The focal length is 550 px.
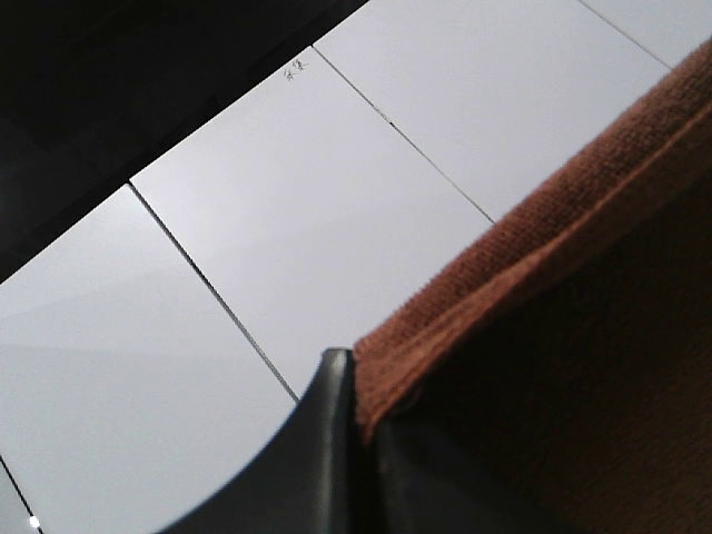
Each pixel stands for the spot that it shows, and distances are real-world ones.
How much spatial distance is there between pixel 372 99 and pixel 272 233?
268mm

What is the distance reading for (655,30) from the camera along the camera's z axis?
0.879m

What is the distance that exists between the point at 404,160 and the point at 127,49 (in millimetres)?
1794

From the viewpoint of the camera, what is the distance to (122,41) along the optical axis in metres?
2.198

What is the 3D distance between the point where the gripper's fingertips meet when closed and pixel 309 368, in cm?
63.9

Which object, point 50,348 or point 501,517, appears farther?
point 50,348

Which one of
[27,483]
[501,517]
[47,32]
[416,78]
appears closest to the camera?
[501,517]

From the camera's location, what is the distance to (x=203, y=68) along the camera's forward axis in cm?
221.7

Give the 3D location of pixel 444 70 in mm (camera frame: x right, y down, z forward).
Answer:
(144, -275, 879)

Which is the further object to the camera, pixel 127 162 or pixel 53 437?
pixel 127 162

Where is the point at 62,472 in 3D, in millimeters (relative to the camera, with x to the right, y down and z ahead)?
(-380, 299, 723)

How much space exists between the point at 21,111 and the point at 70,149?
236 mm

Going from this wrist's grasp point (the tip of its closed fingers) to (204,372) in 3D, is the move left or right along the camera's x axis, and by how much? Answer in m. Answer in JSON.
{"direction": "left", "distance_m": 0.204}

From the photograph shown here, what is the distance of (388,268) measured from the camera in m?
0.778

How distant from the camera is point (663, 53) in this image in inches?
34.05

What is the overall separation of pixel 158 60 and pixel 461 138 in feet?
5.742

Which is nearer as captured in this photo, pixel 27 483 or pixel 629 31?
pixel 27 483

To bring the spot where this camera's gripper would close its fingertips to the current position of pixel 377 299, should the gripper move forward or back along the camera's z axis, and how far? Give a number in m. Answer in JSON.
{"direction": "forward", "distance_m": 0.644}

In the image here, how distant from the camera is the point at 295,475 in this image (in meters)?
0.071

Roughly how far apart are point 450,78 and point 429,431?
0.854 metres

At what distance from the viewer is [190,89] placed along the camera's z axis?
86.61 inches

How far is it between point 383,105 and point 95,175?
161.4 cm

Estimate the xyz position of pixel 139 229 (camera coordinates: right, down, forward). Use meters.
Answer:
(-0.319, -0.020, 0.822)

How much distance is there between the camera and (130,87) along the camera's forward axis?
2177mm

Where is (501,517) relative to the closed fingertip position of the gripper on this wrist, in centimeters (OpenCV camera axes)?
(1.6, -0.2, -6.0)

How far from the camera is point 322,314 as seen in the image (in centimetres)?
76.4

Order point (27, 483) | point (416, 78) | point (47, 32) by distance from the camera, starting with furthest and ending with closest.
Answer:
point (47, 32) → point (416, 78) → point (27, 483)
